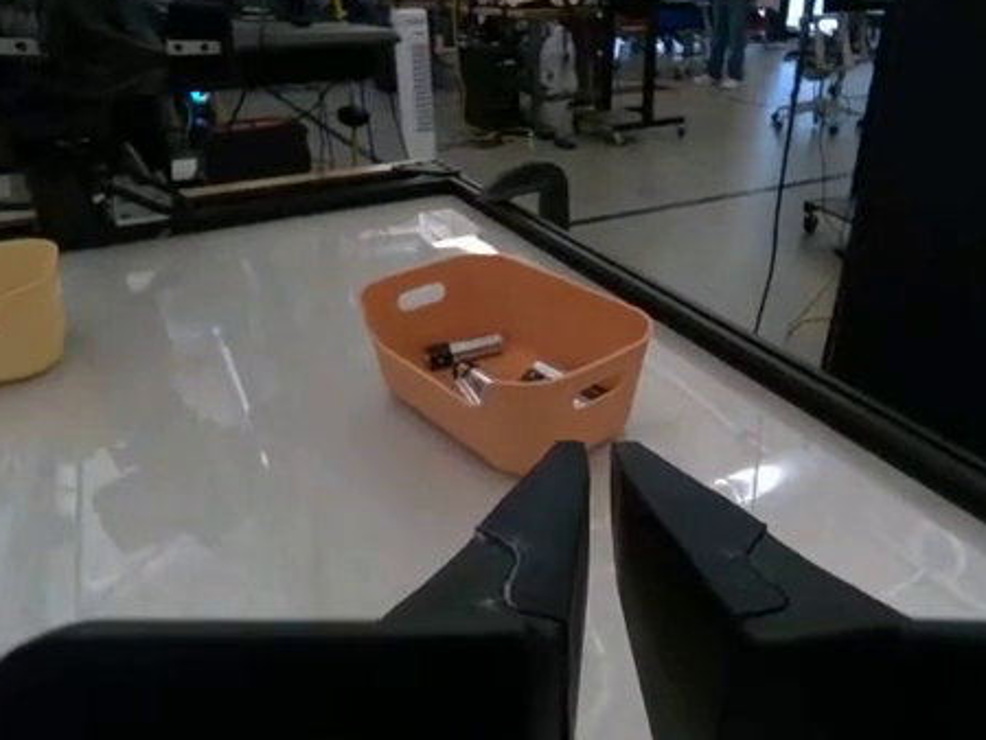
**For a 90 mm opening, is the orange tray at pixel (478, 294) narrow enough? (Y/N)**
N

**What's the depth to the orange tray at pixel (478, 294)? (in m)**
About 0.432 m

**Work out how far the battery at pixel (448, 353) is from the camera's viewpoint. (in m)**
About 0.414 m

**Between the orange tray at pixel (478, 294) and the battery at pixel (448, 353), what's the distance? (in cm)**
About 4.4 cm

